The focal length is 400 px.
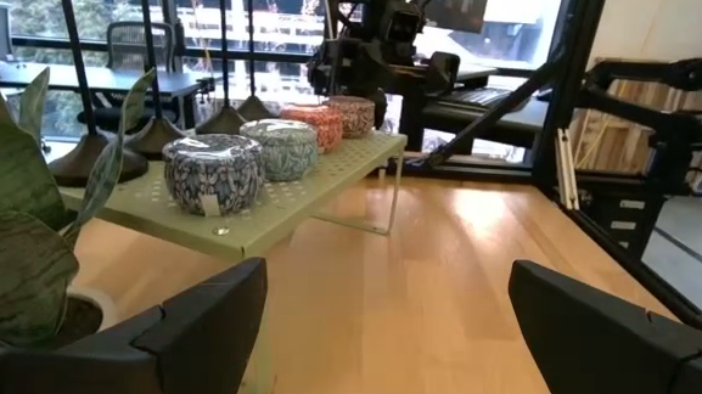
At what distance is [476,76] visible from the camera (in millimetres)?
1372

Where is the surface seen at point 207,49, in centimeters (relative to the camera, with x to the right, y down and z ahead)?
(-118.3, -121.7, 325.6)

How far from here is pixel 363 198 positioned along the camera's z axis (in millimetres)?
645

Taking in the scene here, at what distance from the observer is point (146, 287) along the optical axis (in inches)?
15.56

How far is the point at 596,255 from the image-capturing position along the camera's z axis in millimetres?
520

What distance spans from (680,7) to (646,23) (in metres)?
0.22

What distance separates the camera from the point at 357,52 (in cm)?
52.8

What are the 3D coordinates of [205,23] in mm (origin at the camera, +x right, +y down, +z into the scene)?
(-1187, -1408, 3214)

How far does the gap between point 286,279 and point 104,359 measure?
38.4 cm

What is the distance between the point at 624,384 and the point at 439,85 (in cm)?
52.3

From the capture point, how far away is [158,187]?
0.29m

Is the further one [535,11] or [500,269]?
[535,11]

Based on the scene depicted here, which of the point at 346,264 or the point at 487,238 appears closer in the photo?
the point at 346,264

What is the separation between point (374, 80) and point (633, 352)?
501mm

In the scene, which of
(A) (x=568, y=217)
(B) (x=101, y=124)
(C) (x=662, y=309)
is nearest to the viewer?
(C) (x=662, y=309)

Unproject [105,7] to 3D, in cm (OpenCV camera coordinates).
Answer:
(-191.3, -147.2, 306.8)

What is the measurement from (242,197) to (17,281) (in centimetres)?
11.7

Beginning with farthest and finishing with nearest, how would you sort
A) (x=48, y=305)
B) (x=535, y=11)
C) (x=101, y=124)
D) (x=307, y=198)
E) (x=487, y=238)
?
(x=535, y=11), (x=101, y=124), (x=487, y=238), (x=307, y=198), (x=48, y=305)

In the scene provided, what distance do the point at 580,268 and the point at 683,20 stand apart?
11.329 feet

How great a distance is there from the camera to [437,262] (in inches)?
18.88

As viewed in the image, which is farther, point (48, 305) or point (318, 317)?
point (318, 317)

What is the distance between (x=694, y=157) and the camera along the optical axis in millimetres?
736

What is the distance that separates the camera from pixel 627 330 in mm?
66
